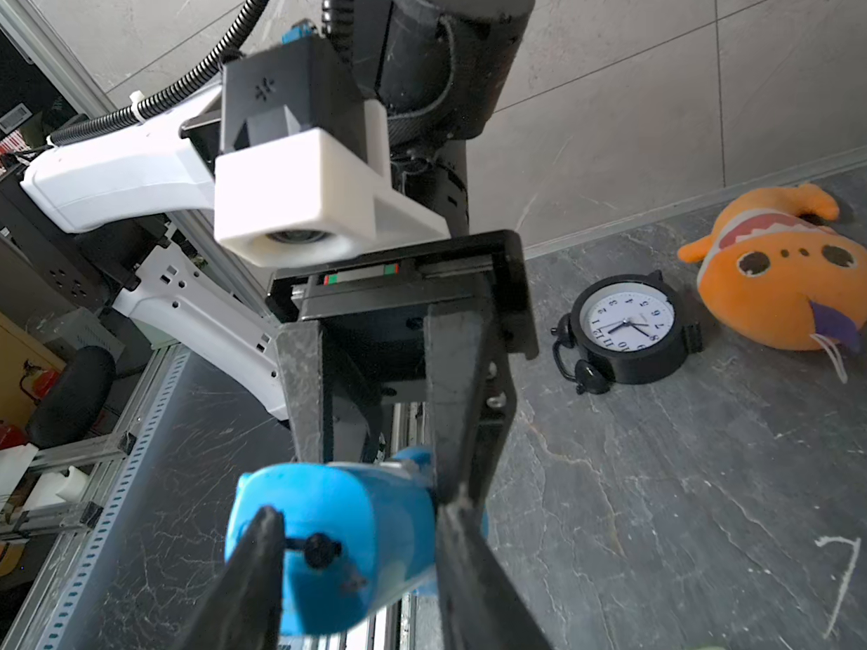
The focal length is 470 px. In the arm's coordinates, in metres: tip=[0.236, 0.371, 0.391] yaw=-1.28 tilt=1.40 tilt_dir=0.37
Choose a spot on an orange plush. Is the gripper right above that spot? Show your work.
Orange plush: pixel (790, 283)
Going straight down, the gripper lands at: (368, 525)
Gap right in the picture ≈ 0.242 m
Gap up in the picture ≈ 0.246 m
Picture right, in the arm's axes = (cos(yaw), sin(yaw)) = (cos(-1.28), sin(-1.28)) = (0.287, -0.958)
Picture up, in the arm's axes = (-sin(yaw), cos(yaw)) = (0.958, 0.287)
Move = gap right × picture right + gap up × picture up = 0.242 × (0.287, -0.958) + 0.246 × (0.958, 0.287) = (0.305, -0.161) m
Goal = tip + move = (0.236, 0.371) + (0.305, -0.161) = (0.541, 0.210) m
Length of the move = √(0.305² + (-0.161)²) = 0.345 m
Lined up (within 0.02 m)? 0.345 ≥ 0.02, so no
